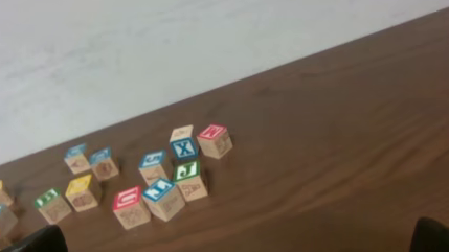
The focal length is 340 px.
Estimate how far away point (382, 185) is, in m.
0.317
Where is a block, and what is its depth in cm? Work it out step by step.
Pixel: (162, 196)
Endpoints: (152, 184), (176, 213)
Apparent size = √((176 − 152)² + (213 − 184)²) = 38 px
Real size ≈ 4.1 cm
Depth = focal length × real size ÷ apparent size = 340 × 4.1 ÷ 38 = 36.7 cm
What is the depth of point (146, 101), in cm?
61.6
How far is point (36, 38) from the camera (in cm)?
53.5
